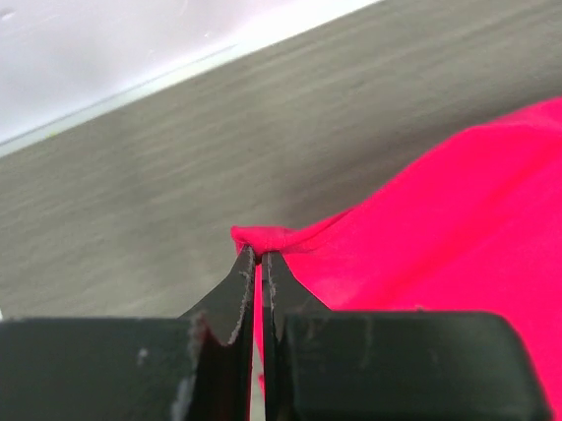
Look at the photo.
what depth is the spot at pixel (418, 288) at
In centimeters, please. about 24.2 centimeters
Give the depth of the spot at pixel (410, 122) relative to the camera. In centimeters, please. about 27.1 centimeters
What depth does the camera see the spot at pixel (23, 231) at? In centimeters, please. about 30.9 centimeters
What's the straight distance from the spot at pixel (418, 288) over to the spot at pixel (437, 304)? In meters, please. about 0.017 meters
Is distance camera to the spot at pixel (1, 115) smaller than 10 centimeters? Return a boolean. false
